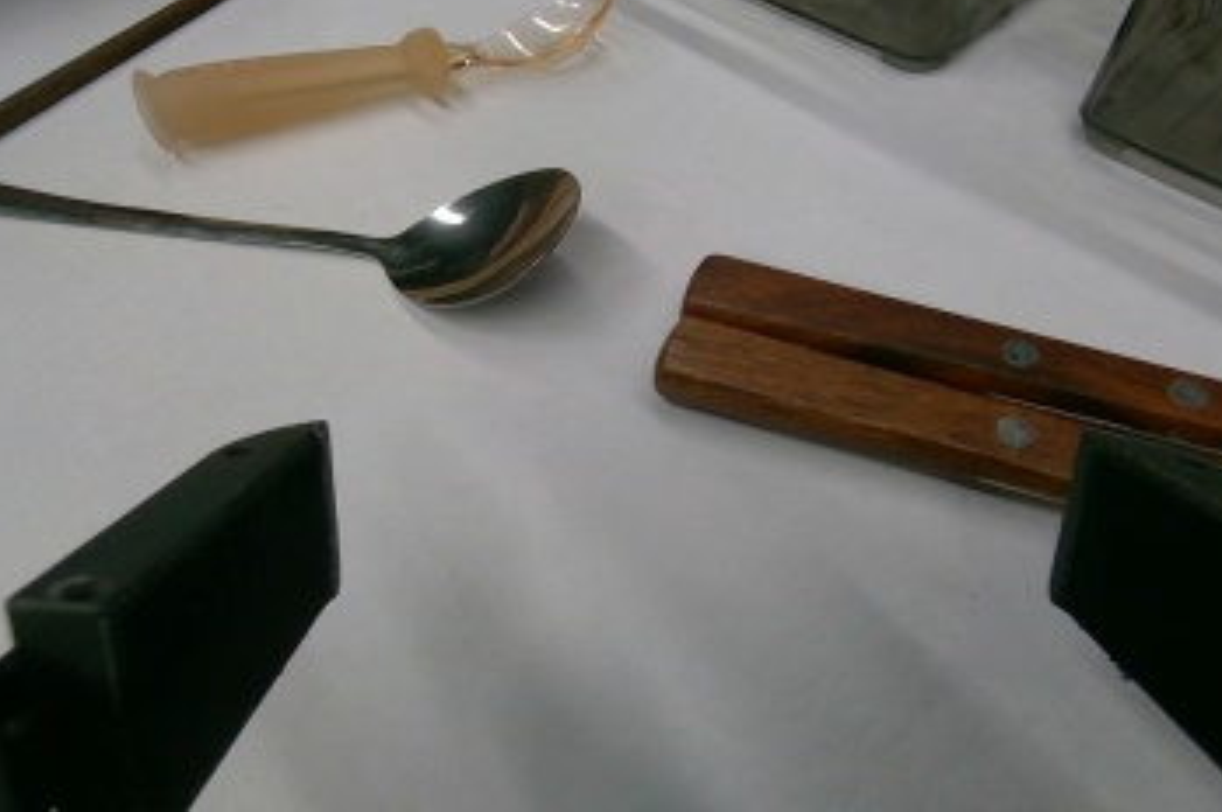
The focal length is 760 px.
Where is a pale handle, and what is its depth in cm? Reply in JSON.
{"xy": [222, 103], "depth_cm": 19.4}
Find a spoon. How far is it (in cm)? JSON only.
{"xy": [477, 243], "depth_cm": 15.3}
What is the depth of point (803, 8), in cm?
21.1
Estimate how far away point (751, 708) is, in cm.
11.1
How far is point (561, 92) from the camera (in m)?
0.204
